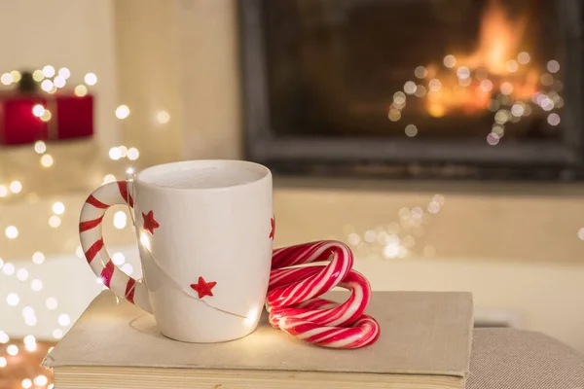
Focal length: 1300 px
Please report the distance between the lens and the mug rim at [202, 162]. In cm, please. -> It's about 83.8 cm away.
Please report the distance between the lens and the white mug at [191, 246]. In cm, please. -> It's about 77.5 cm away.
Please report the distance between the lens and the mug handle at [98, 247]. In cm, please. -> It's about 82.6 cm away.
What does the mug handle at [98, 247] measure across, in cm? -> It's about 4.1 cm across.
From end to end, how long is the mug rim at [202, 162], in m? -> About 0.085 m, I think.
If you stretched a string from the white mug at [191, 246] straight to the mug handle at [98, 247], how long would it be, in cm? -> Approximately 8.1 cm.
